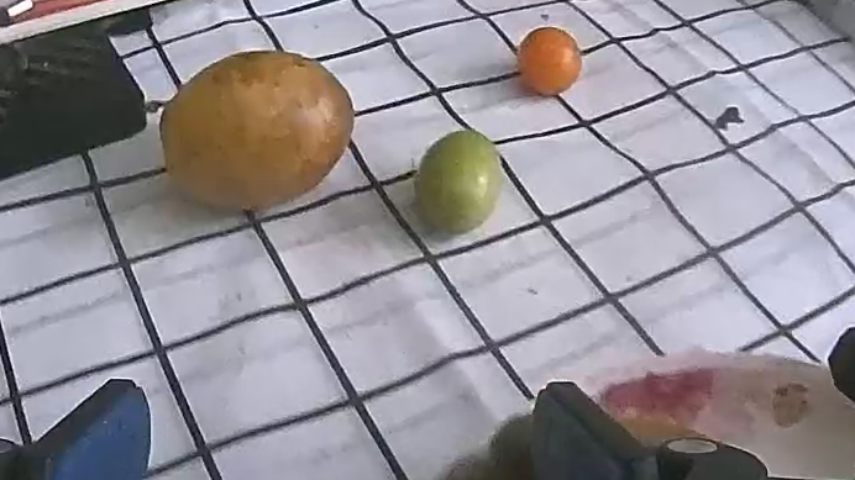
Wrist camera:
The green fruit at (462,167) less wide than 1 centimetre?
No
